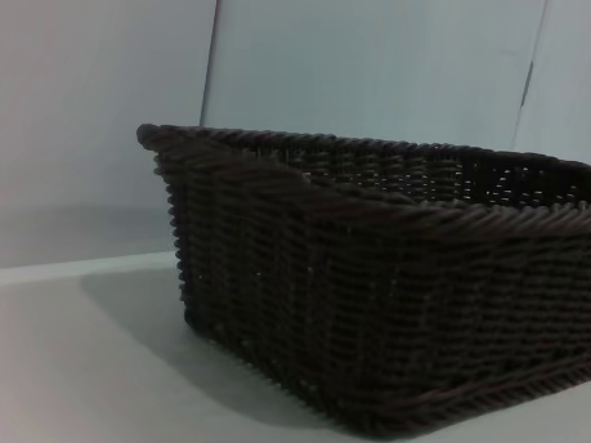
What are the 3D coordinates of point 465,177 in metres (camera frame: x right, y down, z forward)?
(0.132, -0.035, 0.611)

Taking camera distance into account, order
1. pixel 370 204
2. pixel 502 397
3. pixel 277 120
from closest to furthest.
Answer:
pixel 370 204 < pixel 502 397 < pixel 277 120

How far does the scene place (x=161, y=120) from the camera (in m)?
0.550

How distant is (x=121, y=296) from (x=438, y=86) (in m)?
0.360

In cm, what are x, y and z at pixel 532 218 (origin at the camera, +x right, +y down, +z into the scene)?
(10.2, -0.1, 34.1)

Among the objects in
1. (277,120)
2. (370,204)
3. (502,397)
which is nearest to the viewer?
(370,204)

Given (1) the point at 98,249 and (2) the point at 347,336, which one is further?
(1) the point at 98,249

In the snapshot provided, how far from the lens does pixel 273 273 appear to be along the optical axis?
38.6 cm

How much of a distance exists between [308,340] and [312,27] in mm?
297

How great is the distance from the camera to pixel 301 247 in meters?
0.362

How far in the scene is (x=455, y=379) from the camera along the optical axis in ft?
1.270

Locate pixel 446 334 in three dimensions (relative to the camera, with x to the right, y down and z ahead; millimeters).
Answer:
(69, 52, 366)

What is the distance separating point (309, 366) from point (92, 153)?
231 millimetres

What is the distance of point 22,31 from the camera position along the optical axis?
18.46 inches

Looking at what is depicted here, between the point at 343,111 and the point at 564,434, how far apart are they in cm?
32.0

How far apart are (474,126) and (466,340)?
0.423m

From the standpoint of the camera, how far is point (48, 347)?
1.368 ft

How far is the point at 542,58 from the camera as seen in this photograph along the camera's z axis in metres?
0.793

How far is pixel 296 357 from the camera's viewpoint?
1.288 ft

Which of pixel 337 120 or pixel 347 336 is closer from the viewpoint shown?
pixel 347 336

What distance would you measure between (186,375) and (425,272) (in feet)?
0.475

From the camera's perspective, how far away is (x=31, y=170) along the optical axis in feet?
1.643

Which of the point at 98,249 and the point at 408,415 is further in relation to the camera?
the point at 98,249
